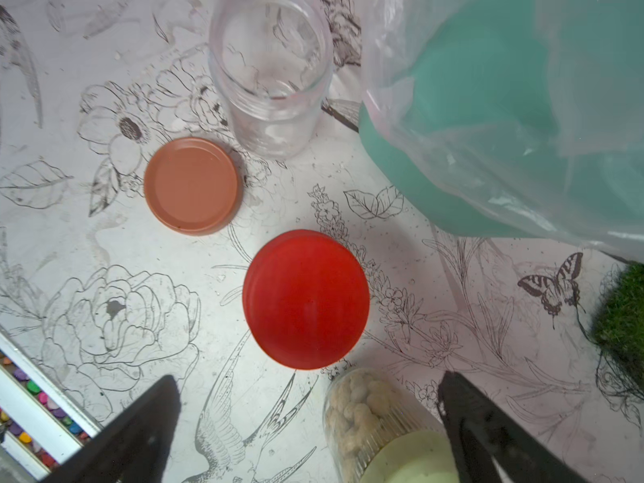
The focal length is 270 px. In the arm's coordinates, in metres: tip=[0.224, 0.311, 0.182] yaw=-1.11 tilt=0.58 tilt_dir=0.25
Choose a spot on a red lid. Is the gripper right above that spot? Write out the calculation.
Red lid: pixel (304, 294)
Spot straight below the gripper: (300, 354)
Error right in the image ≈ 0.002 m
Error up in the image ≈ 0.028 m
Image right, in the arm's axes = (cos(yaw), sin(yaw)) = (cos(-1.11), sin(-1.11)) = (0.445, -0.896)
Image up, in the arm's axes = (-sin(yaw), cos(yaw)) = (0.896, 0.445)
Move = error right × image right + error up × image up = 0.002 × (0.445, -0.896) + 0.028 × (0.896, 0.445) = (0.026, 0.011) m
New position = tip + move = (0.224, 0.311) + (0.026, 0.011) = (0.250, 0.322) m
Length of the move = √(0.026² + 0.011²) = 0.028 m
Lined up (within 0.02 m)? 0.028 ≥ 0.02, so no
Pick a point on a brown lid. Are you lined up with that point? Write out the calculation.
Brown lid: pixel (192, 176)
Spot straight below the gripper: (300, 354)
Error right in the image ≈ -0.088 m
Error up in the image ≈ 0.114 m
Image right, in the arm's axes = (cos(yaw), sin(yaw)) = (cos(-1.11), sin(-1.11)) = (0.445, -0.896)
Image up, in the arm's axes = (-sin(yaw), cos(yaw)) = (0.896, 0.445)
Move = error right × image right + error up × image up = -0.088 × (0.445, -0.896) + 0.114 × (0.896, 0.445) = (0.063, 0.130) m
New position = tip + move = (0.224, 0.311) + (0.063, 0.130) = (0.287, 0.441) m
Length of the move = √(0.063² + 0.130²) = 0.144 m
Lined up (within 0.02 m)? 0.144 ≥ 0.02, so no
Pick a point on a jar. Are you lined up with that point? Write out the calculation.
Jar: pixel (269, 37)
Spot straight below the gripper: (300, 354)
Error right in the image ≈ -0.020 m
Error up in the image ≈ 0.186 m
Image right, in the arm's axes = (cos(yaw), sin(yaw)) = (cos(-1.11), sin(-1.11)) = (0.445, -0.896)
Image up, in the arm's axes = (-sin(yaw), cos(yaw)) = (0.896, 0.445)
Move = error right × image right + error up × image up = -0.020 × (0.445, -0.896) + 0.186 × (0.896, 0.445) = (0.158, 0.101) m
New position = tip + move = (0.224, 0.311) + (0.158, 0.101) = (0.382, 0.412) m
Length of the move = √(0.158² + 0.101²) = 0.188 m
Lined up (within 0.02 m)? 0.188 ≥ 0.02, so no
